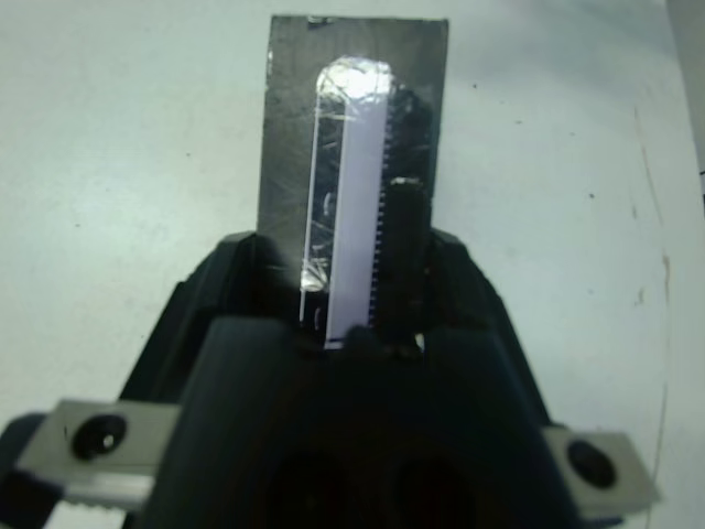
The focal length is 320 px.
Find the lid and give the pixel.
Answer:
(353, 132)

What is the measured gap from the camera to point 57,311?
11.3cm

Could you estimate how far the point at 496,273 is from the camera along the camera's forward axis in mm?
146

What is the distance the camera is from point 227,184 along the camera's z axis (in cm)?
13.8

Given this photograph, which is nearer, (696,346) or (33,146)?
(33,146)

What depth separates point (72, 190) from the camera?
0.403 feet

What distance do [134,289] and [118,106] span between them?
0.077 m

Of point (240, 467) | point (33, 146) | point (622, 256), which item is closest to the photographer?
point (240, 467)

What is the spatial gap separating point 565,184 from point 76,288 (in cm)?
22.4

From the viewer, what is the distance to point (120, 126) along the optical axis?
0.131 m

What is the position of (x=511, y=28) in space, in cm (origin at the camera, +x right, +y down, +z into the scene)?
(10.0, -13.6, 18.3)

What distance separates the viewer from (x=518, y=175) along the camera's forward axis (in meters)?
0.161

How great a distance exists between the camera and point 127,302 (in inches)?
4.68

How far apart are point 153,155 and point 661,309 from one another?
260mm

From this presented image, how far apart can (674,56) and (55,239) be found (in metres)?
0.396

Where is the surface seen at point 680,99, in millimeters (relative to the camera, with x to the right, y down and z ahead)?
(240, -117, 214)

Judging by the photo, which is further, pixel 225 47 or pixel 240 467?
pixel 225 47

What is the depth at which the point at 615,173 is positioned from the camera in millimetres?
179
